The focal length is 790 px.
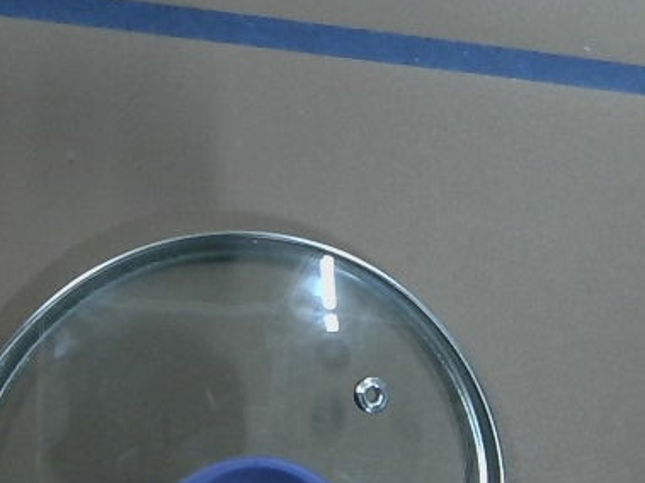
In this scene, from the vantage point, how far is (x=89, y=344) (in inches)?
9.62

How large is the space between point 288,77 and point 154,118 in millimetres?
45

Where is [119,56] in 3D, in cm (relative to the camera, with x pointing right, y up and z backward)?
(-6.3, 5.7, -24.1)

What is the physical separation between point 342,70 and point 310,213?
47 mm

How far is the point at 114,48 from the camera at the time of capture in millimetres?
241

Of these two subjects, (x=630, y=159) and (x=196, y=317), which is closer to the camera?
(x=196, y=317)

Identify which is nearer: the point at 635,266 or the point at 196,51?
the point at 196,51

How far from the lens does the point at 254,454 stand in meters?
0.256

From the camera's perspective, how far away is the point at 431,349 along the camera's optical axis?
0.865 ft

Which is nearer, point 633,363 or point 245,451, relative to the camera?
point 245,451

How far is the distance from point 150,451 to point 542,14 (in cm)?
19.2

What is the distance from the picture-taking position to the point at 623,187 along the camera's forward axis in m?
0.275

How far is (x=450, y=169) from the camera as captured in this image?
0.263 m

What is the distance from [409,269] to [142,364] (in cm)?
9.1

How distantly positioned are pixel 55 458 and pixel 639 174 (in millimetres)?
213

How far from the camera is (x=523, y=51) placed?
26.6 centimetres

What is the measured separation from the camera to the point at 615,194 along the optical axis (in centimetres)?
27.4

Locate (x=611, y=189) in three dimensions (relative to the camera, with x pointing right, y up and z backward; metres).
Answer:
(0.098, 0.018, -0.274)

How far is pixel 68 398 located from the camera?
24.4 cm

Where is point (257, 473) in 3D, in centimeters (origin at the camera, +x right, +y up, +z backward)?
(-1.7, -5.9, -20.5)
